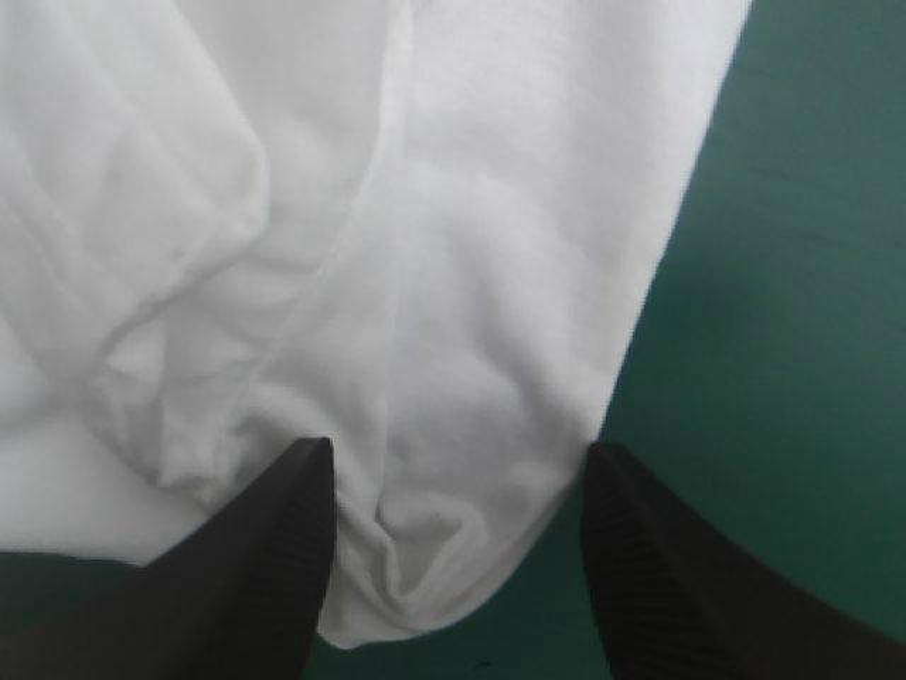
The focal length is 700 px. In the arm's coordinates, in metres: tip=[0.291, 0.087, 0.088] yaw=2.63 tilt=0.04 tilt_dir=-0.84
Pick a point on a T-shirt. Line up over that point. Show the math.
T-shirt: pixel (425, 551)
Going straight down, the gripper lands at: (460, 468)
Offset right in the picture ≈ -0.006 m
Offset up in the picture ≈ -0.017 m
Picture right, in the arm's axes = (cos(yaw), sin(yaw)) = (cos(2.63), sin(2.63)) = (-0.872, 0.490)
Picture up, in the arm's axes = (-sin(yaw), cos(yaw)) = (-0.490, -0.872)
Move = offset right · picture right + offset up · picture up = -0.006 · (-0.872, 0.490) + (-0.017) · (-0.490, -0.872) = (0.014, 0.012) m
Target = tip + move = (0.291, 0.087) + (0.014, 0.012) = (0.305, 0.099) m
Distance to move = √(0.014² + 0.012²) = 0.018 m
Lined up before moving (within 0.02 m)? 0.018 < 0.02, so yes
